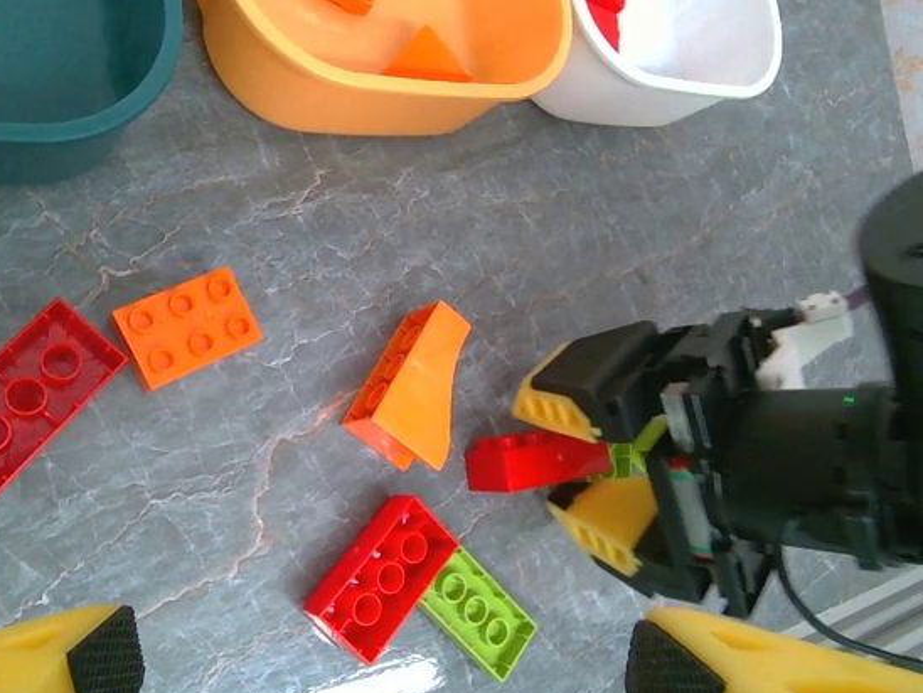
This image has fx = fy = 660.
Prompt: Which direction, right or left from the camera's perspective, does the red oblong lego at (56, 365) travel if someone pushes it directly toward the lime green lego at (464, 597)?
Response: Right

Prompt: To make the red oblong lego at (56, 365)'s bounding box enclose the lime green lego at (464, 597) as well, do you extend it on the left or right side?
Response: Right

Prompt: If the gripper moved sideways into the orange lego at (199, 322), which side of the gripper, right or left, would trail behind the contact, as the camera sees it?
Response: Right

